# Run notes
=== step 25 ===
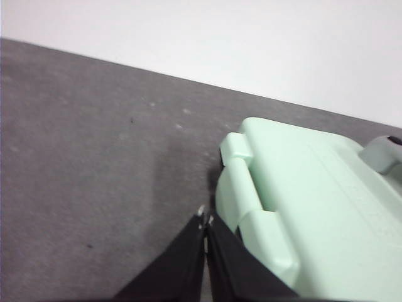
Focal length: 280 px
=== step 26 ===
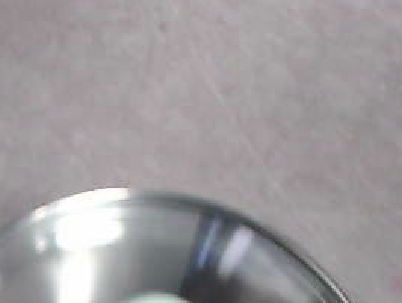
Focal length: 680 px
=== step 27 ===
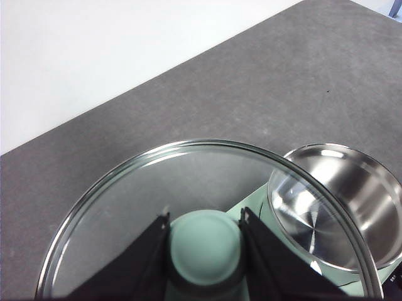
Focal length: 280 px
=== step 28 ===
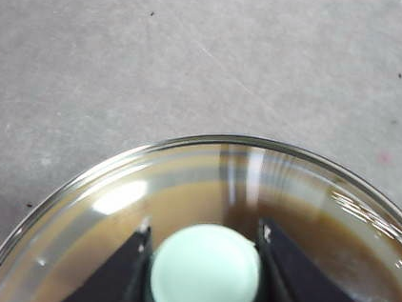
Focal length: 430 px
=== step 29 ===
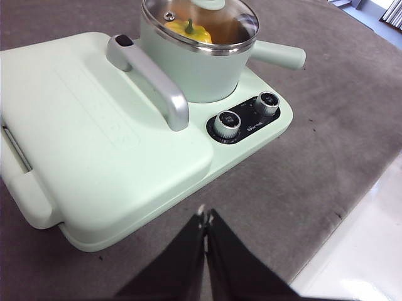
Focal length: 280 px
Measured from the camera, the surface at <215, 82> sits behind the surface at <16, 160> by 10.5cm.
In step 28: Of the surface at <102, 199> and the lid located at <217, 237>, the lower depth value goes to the lid located at <217, 237>.
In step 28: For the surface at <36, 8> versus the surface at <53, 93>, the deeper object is the surface at <36, 8>.
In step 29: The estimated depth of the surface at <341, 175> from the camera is 45.8cm.
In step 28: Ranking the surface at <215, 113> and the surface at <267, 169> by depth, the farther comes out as the surface at <215, 113>.
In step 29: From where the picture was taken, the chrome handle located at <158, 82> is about 30.3cm away.
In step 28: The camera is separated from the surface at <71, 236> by 15.5cm.
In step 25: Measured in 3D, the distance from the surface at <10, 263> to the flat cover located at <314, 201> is 23.7cm.
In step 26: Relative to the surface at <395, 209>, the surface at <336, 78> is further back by 7.5cm.
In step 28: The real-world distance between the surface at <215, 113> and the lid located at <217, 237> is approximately 26.5cm.
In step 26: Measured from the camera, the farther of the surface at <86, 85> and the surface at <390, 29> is the surface at <390, 29>.
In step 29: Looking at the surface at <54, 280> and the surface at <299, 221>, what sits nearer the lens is the surface at <54, 280>.
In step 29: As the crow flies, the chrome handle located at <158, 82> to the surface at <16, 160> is 15.6cm.
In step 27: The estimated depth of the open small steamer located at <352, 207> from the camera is 37.2cm.
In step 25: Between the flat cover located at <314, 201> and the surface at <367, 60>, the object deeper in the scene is the surface at <367, 60>.
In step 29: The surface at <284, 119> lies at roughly 42.0cm from the camera.
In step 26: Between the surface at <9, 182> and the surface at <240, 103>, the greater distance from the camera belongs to the surface at <240, 103>.
